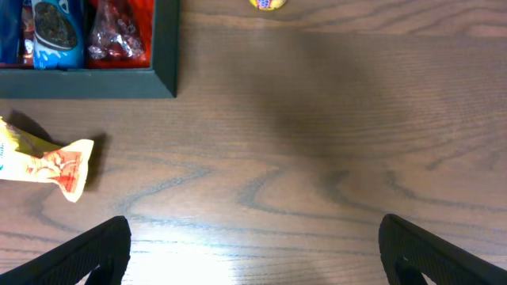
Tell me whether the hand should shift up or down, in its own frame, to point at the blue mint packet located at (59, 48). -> up
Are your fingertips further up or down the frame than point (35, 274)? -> up
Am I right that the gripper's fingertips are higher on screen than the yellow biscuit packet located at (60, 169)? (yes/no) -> no
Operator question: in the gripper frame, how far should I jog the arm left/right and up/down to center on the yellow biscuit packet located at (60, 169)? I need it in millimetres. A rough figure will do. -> left by 197mm and down by 63mm
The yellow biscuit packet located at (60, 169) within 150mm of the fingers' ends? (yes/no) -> no
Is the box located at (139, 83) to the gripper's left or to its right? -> left
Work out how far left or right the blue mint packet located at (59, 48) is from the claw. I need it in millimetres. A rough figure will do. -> left by 184mm
